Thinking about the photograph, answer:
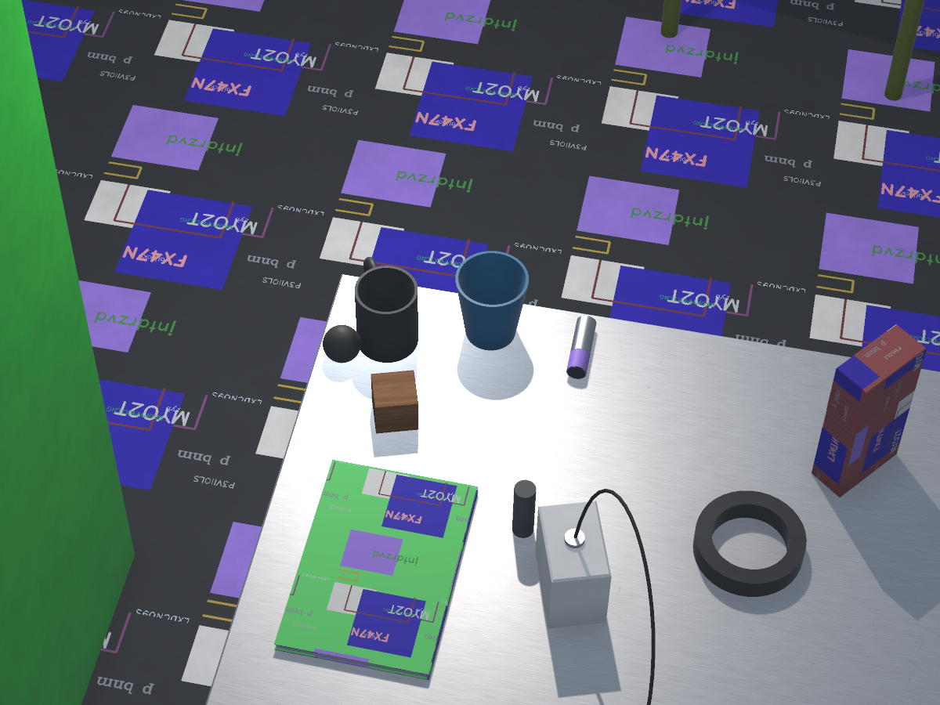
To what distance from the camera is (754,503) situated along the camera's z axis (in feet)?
6.897

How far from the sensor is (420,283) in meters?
3.185

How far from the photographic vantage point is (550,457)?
216.4cm

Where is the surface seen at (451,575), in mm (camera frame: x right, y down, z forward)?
(-18, 215, 2062)

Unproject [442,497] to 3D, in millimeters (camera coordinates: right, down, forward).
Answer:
(-28, 144, 2119)

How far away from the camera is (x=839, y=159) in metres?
3.352

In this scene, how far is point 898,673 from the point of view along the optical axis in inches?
79.24

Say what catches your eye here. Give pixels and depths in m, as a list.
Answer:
- ball (341, 343): 2.206 m
- battery (581, 347): 2.226 m

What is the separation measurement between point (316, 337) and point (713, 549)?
1.166m

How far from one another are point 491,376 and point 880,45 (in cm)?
153.7

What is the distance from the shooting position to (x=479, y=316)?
219.4 cm

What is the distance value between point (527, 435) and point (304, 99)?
54.10 inches

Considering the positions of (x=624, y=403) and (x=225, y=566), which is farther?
(x=225, y=566)

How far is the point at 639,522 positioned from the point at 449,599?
0.210m

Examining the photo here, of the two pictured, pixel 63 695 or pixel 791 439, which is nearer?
pixel 791 439

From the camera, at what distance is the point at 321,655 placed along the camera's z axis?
2.014 metres

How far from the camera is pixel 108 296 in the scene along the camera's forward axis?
124.50 inches
